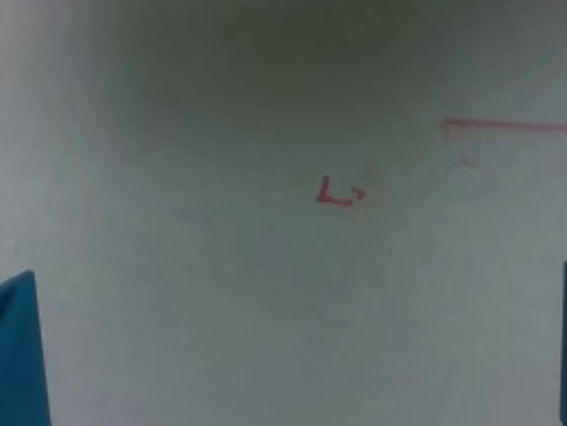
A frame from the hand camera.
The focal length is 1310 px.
Estimate the true distance between the point at column 166, row 370 and the point at column 61, row 66.

97 mm

Give me the direct distance from the point at column 313, row 333 to the point at column 18, row 177.

96 mm

What is the direct line distance between the point at column 142, row 414 and the point at column 61, row 301?

44 mm

Camera distance of the point at column 363, row 351?

387 mm

Depth reading at the point at column 166, row 370?

388 mm

